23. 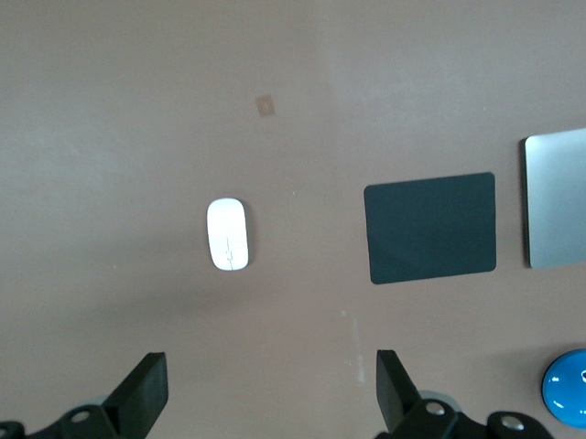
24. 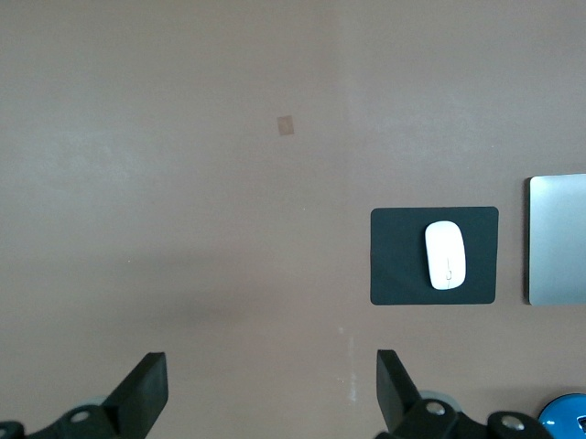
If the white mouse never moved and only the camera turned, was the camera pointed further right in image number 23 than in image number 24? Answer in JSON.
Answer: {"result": "yes"}
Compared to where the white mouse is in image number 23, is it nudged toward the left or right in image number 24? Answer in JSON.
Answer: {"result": "right"}
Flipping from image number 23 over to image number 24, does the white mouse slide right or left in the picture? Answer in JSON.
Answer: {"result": "right"}
